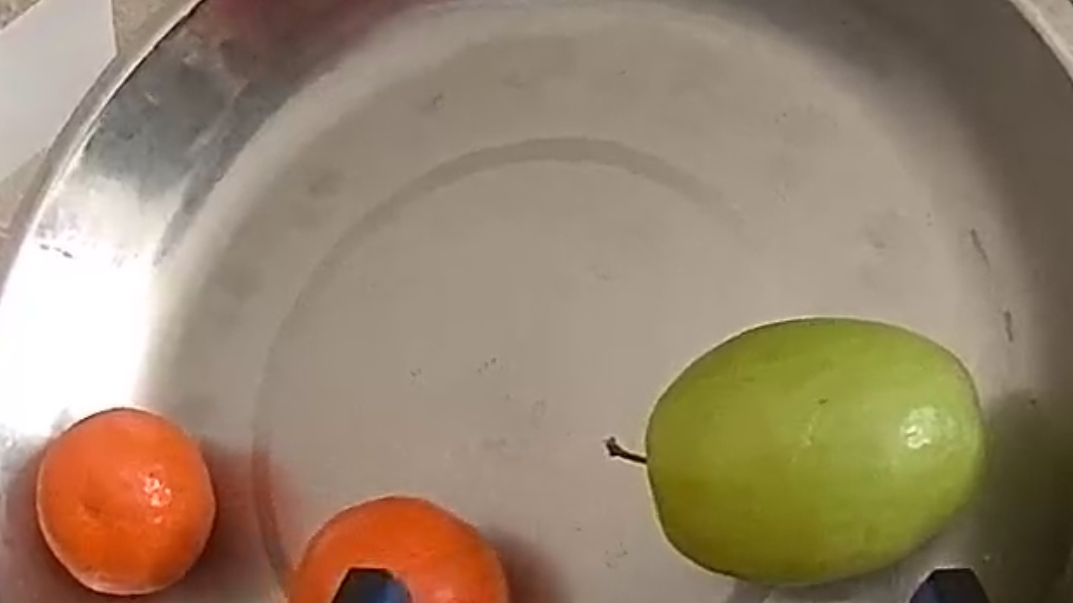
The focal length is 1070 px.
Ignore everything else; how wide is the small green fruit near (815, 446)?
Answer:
approximately 4.8 centimeters
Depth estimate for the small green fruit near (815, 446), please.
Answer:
approximately 14.1 centimeters
